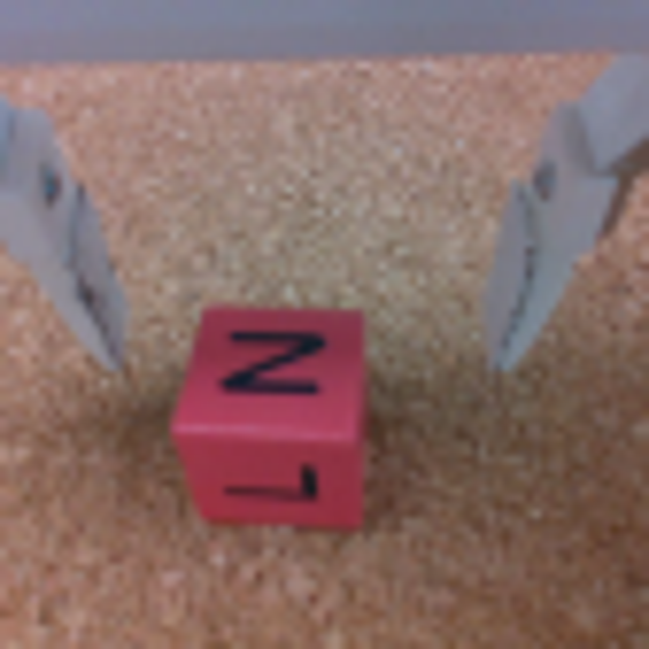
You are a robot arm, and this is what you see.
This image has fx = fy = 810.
**Question:** Give the depth of the point at (591, 343) relative to the camera. In inches, please. Digits only.
**Answer:** 8.2

**Question:** Measure the point at (374, 467) to the point at (591, 343), straight line. In inches, please. Digits only.
**Answer:** 2.6

**Question:** In this picture, how far from the camera is the point at (444, 436) in inches? Digits only.
**Answer:** 7.5

**Question:** Find the depth of the point at (521, 413). In inches, please. Digits only.
**Answer:** 7.6

**Question:** At what distance from the camera does the point at (351, 336) appear in inches? Digits only.
**Answer:** 6.6

**Question:** Estimate the distance that separates the point at (444, 436) and the point at (351, 336). In inches, please. Digits only.
**Answer:** 1.6

**Question:** Depth of the point at (374, 467) from the viewer in inches? Digits only.
**Answer:** 7.3

